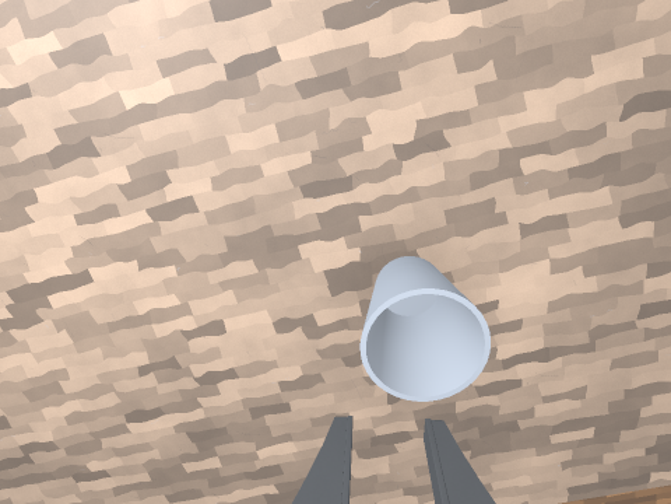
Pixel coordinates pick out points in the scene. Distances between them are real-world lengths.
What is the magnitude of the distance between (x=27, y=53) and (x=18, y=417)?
28.1 centimetres

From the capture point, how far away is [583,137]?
0.23 m

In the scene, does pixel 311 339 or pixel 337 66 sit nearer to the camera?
pixel 337 66

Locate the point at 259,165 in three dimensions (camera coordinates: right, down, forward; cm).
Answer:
(-4.9, -5.5, 24.8)

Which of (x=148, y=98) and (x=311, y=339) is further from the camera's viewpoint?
(x=311, y=339)

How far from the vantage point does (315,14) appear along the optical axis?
0.715 ft

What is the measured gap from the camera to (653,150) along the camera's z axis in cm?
22.6

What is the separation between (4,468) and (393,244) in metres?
0.39

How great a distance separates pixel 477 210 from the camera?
9.70 inches

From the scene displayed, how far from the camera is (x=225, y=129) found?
242 millimetres

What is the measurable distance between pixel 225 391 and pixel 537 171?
278mm

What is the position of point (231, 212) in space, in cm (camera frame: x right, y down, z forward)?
(-6.9, -2.7, 25.9)

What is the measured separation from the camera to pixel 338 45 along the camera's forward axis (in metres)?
0.22

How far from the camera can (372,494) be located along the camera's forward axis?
33.2 centimetres

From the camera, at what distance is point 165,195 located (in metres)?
0.26

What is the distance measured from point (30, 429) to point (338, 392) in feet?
0.86
